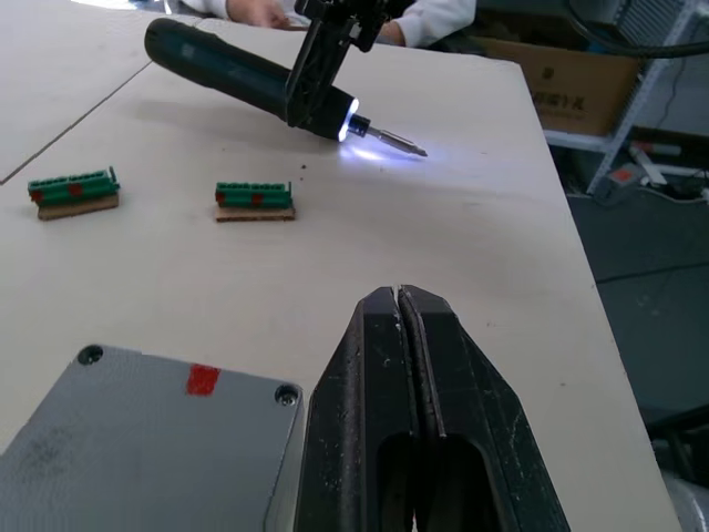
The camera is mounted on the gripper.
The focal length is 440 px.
Q1. Please report the distance between the lens and the spot at (34, 197). I need it in cm. Round it.
A1. Roughly 26 cm from the viewpoint.

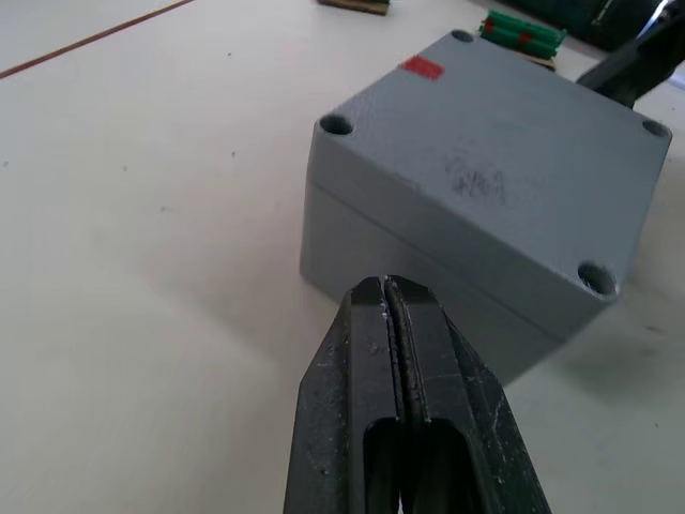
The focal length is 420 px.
Q2. Please report the distance between the lens and the spot at (298, 265). I need it in cm. Round it.
A2. Roughly 14 cm from the viewpoint.

